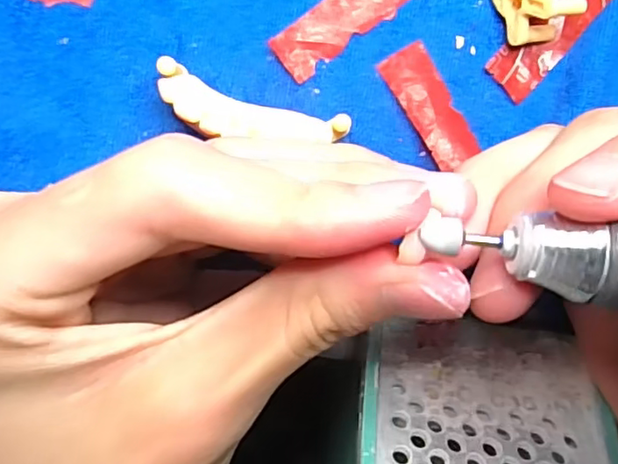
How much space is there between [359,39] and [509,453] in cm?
12.7

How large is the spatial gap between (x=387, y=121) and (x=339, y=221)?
0.09 metres

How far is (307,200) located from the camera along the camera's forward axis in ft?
0.33

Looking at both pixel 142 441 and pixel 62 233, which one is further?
pixel 142 441

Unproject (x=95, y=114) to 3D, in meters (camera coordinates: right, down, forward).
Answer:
(-0.062, -0.035, 0.178)

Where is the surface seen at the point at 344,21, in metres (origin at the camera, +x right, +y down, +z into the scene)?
(0.011, -0.064, 0.173)

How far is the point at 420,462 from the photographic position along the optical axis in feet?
0.52

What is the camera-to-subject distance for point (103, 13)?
0.573ft

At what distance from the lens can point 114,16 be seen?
17.5cm

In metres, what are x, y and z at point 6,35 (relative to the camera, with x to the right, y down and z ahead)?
(-0.086, -0.057, 0.174)

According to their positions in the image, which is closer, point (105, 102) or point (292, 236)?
point (292, 236)

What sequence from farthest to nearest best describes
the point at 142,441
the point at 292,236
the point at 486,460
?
the point at 486,460, the point at 142,441, the point at 292,236

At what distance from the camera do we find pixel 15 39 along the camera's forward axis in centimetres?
17.5

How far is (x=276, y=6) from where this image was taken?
17.5cm

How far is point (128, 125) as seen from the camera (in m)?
0.18

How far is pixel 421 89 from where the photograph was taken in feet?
0.56

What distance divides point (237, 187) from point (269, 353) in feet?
0.12

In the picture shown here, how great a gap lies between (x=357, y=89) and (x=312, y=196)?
86 millimetres

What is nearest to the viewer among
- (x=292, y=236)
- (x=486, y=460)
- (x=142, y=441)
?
(x=292, y=236)

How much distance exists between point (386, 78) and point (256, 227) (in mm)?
93

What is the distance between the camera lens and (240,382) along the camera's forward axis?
0.12 meters

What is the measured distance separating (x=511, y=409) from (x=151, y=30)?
6.06 inches

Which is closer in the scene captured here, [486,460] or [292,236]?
[292,236]
